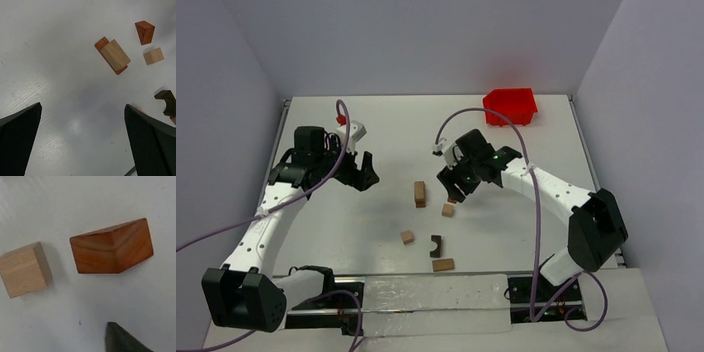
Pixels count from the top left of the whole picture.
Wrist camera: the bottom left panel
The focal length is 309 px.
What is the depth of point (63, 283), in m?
0.25
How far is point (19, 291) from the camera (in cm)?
22.0
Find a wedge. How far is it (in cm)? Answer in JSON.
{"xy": [112, 246], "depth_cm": 20.6}
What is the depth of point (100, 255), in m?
0.22
